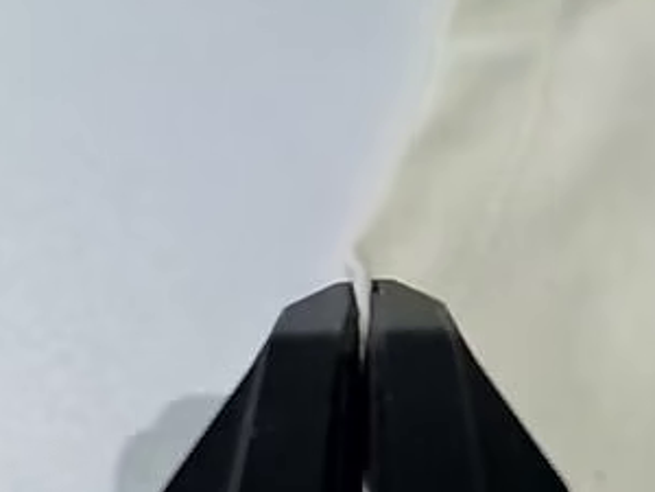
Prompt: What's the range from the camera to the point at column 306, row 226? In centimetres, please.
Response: 11.6 cm

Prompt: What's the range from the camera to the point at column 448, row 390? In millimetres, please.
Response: 68 mm

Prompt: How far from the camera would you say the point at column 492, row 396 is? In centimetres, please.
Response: 6.9 cm

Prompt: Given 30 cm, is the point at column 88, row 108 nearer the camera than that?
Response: yep

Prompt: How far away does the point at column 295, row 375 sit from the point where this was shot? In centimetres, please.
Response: 7.1 cm

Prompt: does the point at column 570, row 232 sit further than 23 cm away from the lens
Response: nope

